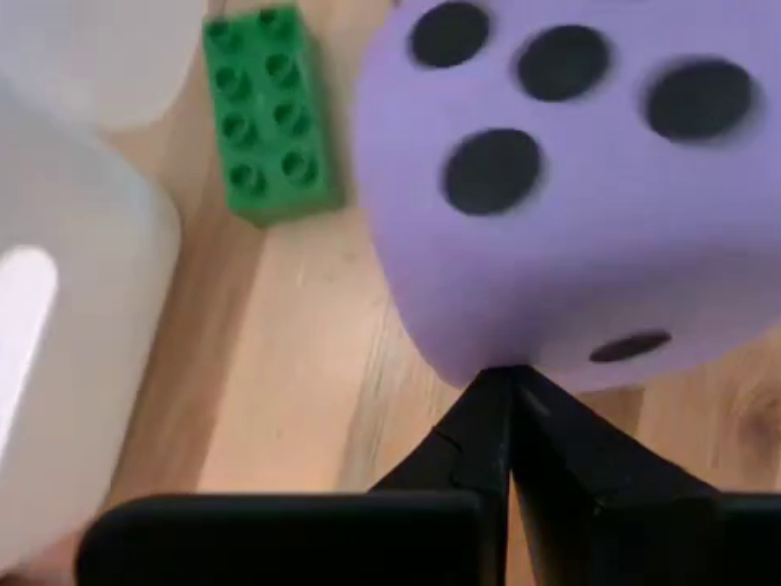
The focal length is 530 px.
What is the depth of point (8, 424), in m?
0.122
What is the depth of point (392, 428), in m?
0.168
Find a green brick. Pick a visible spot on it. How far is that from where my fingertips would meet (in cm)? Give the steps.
Where the fingertips would meet: at (514, 389), depth ~ 11.0 cm
Green brick: at (261, 56), depth ~ 16.5 cm
Forward = object depth - fingertip depth = 16.5 - 11.0 = 5.5 cm
Right of the fingertips ~ -7.5 cm
Down from the fingertips ~ -9.5 cm
Straight-line distance = sqrt(forward**2 + right**2 + down**2) = sqrt(5.5**2 + (-7.5)**2 + (-9.5)**2) = 13.3 cm
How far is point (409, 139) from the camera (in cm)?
9.6
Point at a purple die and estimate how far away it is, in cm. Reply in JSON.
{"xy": [601, 155], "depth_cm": 8.8}
